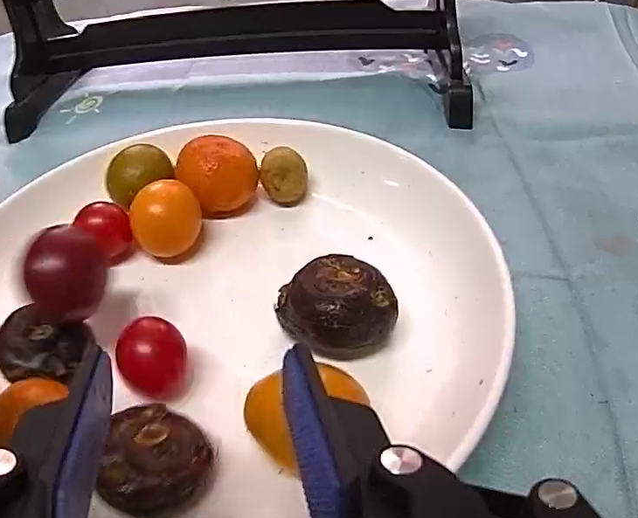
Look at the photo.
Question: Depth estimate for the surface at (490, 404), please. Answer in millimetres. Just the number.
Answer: 160

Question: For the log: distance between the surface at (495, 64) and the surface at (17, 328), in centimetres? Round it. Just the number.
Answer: 39

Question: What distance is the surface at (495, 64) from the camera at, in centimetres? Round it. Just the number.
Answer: 41

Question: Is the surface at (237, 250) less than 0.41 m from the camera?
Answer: Yes.

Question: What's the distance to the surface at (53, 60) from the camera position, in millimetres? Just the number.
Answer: 402

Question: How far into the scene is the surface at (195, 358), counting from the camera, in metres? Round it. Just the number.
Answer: 0.22

